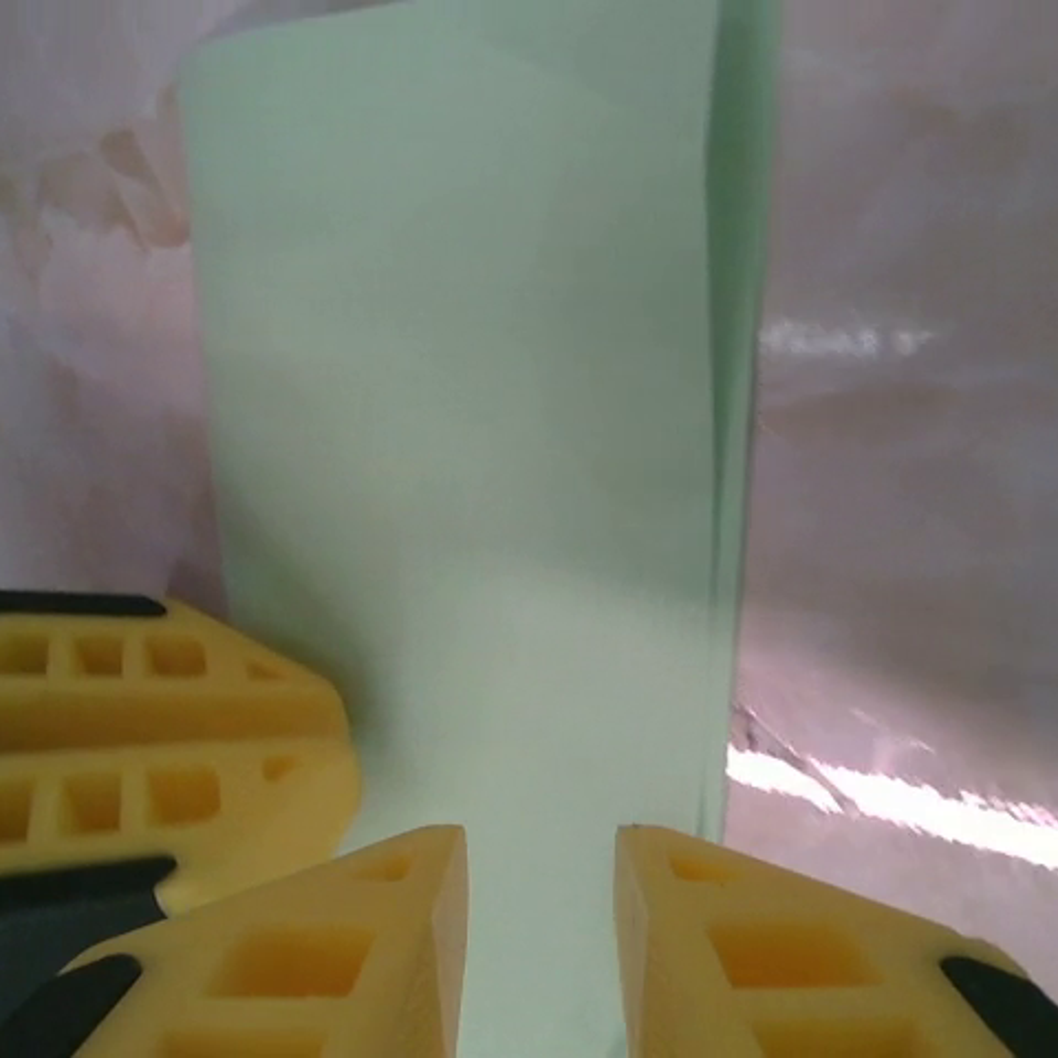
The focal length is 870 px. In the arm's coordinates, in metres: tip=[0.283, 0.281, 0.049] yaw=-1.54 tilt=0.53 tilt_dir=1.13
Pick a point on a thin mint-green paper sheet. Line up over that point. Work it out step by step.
Thin mint-green paper sheet: at (481, 219)
Going straight down, the gripper lands at: (666, 727)
Offset right in the picture ≈ -0.028 m
Offset up in the picture ≈ 0.072 m
Picture right, in the arm's axes = (cos(yaw), sin(yaw)) = (cos(-1.54), sin(-1.54)) = (0.031, -1.000)
Picture up, in the arm's axes = (-sin(yaw), cos(yaw)) = (1.000, 0.031)
Move = offset right · picture right + offset up · picture up = -0.028 · (0.031, -1.000) + 0.072 · (1.000, 0.031) = (0.071, 0.030) m
Target = tip + move = (0.283, 0.281) + (0.071, 0.030) = (0.354, 0.311) m
Distance to move = √(0.071² + 0.030²) = 0.077 m
Lined up before the move (within 0.02 m)? 0.077 ≥ 0.02, so no
